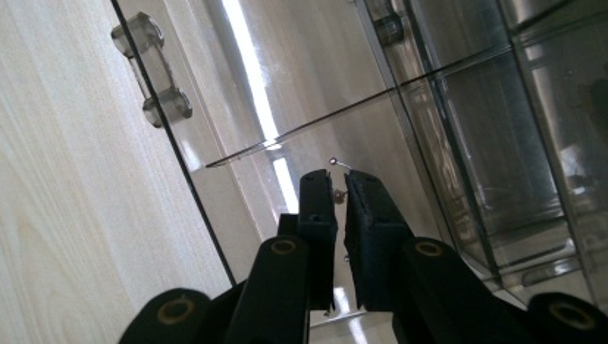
Input: What distance is the thin metal pin located at x=334, y=160 from the camera at?
A. 3.9 in
B. 5.8 in
Output: B.
Input: How far into the scene is the spot at x=218, y=200, counting from the camera?
A. 1.1 in
B. 3.4 in
C. 6.0 in
D. 1.9 in
Output: C.
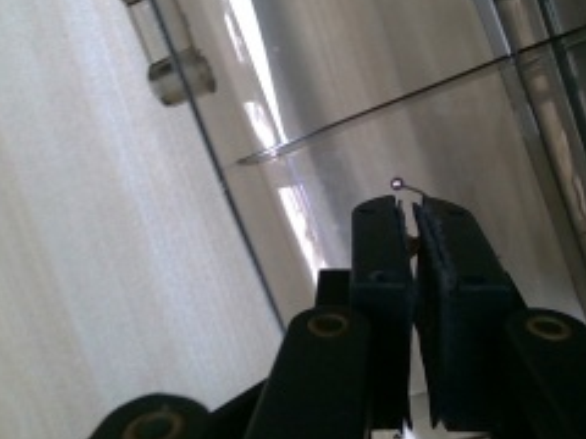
Input: What distance is the spot at x=518, y=254 from the camera at?
A. 2.2 in
B. 3.8 in
C. 6.3 in
D. 1.3 in
Output: C.
Input: How far into the scene is the spot at x=330, y=193, counting from the camera?
A. 30.1 in
B. 3.0 in
C. 14.0 in
D. 6.5 in
Output: D.
